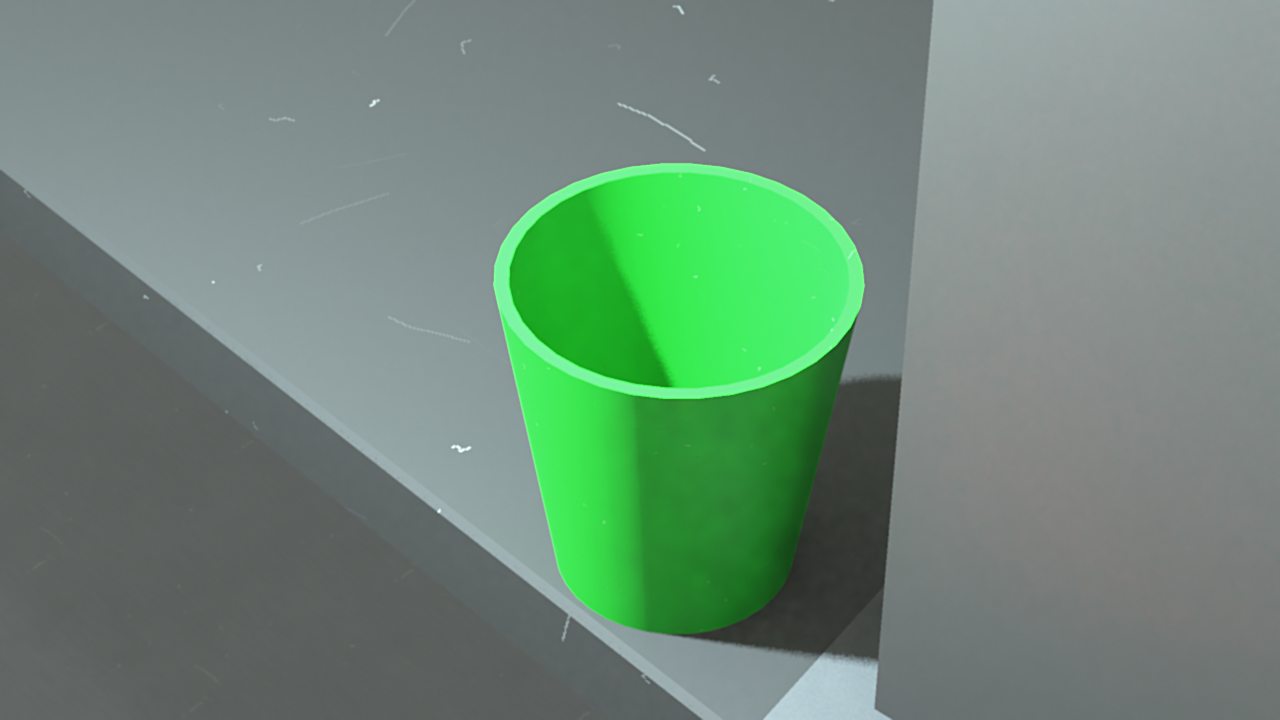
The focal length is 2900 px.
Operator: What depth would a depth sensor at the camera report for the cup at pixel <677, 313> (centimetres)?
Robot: 68.2 centimeters
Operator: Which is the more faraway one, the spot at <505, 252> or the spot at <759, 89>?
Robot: the spot at <759, 89>
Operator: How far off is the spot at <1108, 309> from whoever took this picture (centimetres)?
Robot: 53.6 centimeters
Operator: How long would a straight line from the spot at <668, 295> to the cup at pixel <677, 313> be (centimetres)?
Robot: 0.5 centimeters
